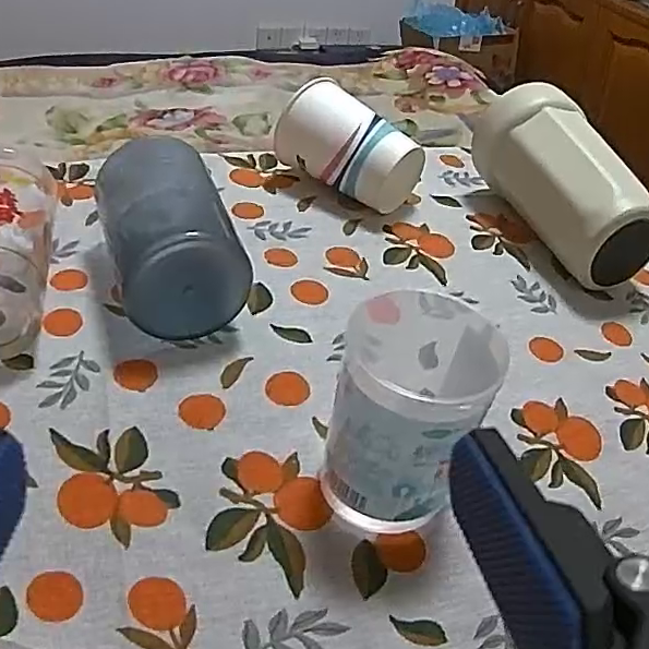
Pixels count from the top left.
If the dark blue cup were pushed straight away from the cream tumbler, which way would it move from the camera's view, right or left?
Left

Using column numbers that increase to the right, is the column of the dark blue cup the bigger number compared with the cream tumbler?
No

